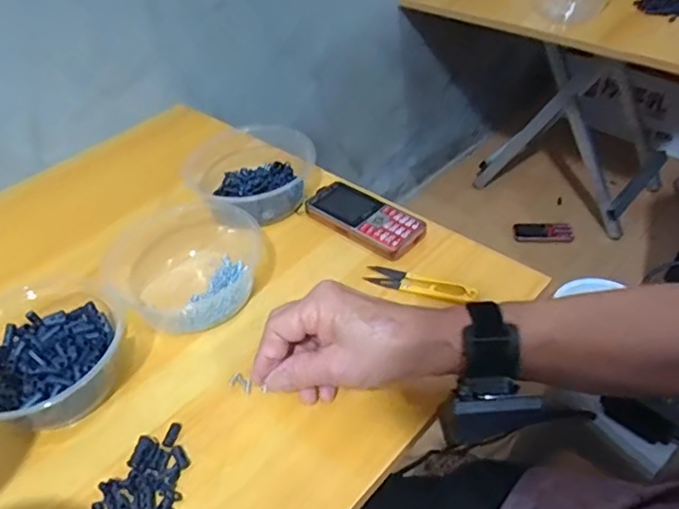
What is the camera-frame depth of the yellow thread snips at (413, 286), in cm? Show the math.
Edges: (368, 268), (477, 294)
Physical size across the view ≈ 10.6 cm
Size in the image = √((477 - 368)² + (294 - 268)²) = 112 px
Focal length ≈ 570 px
Depth = focal length × physical size / size in the image = 570 × 10.6 / 112 = 53.9 cm
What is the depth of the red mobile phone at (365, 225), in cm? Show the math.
Edges: (314, 193), (414, 243)
Physical size across the view ≈ 12.0 cm
Size in the image = √((414 - 314)² + (243 - 193)²) = 112 px
Depth = focal length × physical size / size in the image = 570 × 12.0 / 112 = 61.1 cm
